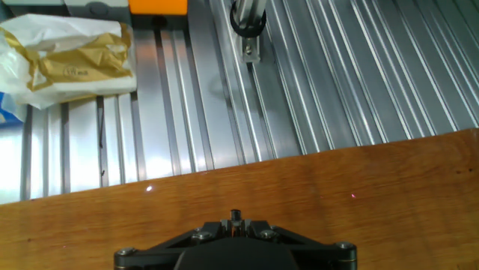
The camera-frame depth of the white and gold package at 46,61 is 36.3 cm.
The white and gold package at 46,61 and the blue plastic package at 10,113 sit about 7.1 cm from each other.
